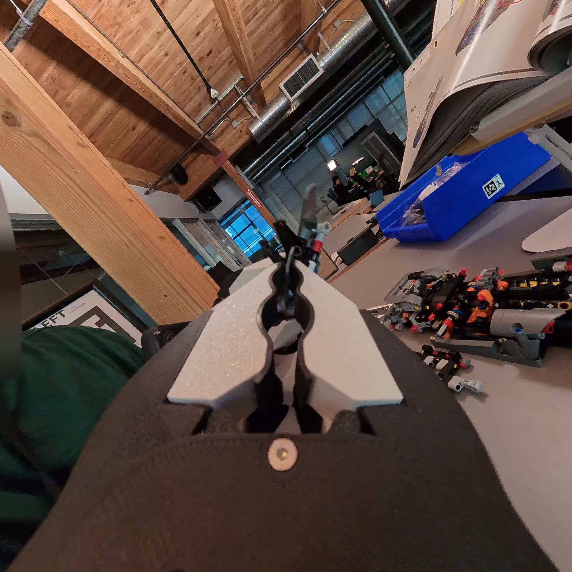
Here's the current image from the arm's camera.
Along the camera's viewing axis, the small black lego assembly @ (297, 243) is 142 millimetres out.
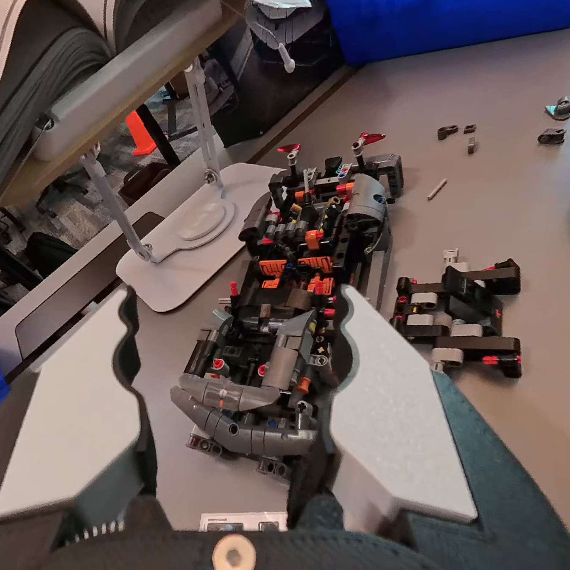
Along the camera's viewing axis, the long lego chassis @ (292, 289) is 233 millimetres out.
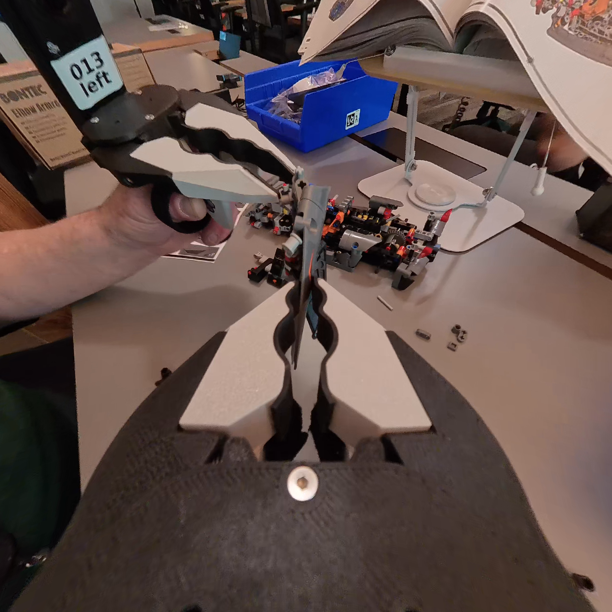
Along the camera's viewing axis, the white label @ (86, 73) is 170 millimetres out.
